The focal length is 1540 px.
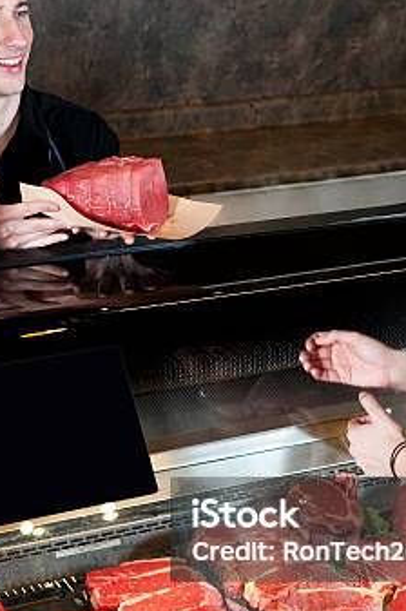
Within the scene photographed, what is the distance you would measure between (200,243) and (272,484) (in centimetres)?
42

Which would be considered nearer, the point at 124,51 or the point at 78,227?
the point at 78,227

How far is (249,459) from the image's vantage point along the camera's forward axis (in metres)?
2.42

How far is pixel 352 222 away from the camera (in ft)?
8.05

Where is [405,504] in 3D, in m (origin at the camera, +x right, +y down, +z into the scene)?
(0.34, 0.33, 2.55)

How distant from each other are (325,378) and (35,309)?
0.50m

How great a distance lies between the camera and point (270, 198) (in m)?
4.16

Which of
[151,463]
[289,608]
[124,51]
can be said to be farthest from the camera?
[124,51]

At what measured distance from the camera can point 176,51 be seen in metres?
5.30

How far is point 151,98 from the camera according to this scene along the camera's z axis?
5.31 m

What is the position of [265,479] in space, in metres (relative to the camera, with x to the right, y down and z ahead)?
(0.10, 0.28, 2.47)

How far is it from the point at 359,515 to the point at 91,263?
68 centimetres

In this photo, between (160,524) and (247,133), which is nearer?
(160,524)

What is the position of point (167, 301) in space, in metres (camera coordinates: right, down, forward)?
(-0.05, 0.00, 2.11)

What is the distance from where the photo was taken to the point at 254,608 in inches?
102

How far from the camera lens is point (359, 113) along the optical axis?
567cm

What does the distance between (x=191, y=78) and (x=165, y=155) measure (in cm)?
44

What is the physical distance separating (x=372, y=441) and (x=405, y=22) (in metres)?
3.84

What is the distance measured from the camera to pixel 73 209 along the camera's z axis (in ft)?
7.63

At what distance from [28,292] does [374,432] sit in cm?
51

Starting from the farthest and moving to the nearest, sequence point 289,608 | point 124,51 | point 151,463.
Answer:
point 124,51, point 289,608, point 151,463

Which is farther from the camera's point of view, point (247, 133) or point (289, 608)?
point (247, 133)

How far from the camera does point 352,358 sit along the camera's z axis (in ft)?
7.47
